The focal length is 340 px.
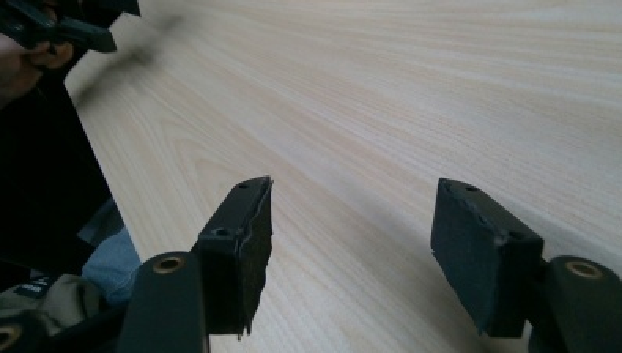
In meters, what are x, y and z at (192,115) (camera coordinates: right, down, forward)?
(-0.093, -0.048, 0.271)

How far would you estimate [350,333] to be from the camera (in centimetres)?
12.8

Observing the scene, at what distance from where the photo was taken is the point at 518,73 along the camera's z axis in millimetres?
143

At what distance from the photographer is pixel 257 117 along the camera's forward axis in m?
0.225

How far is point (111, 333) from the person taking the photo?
0.064m

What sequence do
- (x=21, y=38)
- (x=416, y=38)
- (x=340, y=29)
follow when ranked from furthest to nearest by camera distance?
1. (x=21, y=38)
2. (x=340, y=29)
3. (x=416, y=38)

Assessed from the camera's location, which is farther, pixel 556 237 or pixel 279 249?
pixel 279 249

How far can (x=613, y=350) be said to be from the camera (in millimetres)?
46

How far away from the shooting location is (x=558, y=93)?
0.130 meters

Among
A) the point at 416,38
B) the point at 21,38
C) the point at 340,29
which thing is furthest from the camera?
the point at 21,38

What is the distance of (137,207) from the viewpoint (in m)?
0.251

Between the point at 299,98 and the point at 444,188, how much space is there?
137 mm

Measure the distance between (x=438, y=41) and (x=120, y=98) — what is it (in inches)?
13.30

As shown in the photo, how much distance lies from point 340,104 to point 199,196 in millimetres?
105

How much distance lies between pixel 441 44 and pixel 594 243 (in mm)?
114

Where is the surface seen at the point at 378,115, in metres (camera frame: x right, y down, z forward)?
(0.034, -0.030, 0.171)

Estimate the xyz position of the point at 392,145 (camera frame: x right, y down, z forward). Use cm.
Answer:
(3.8, -1.4, 15.8)

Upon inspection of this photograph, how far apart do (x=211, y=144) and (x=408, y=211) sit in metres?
0.151

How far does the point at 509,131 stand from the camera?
0.437ft

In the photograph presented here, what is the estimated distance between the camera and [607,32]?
0.433ft

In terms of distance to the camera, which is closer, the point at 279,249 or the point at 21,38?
the point at 279,249

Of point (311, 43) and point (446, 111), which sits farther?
point (311, 43)

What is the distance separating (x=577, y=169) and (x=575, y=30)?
0.066 meters
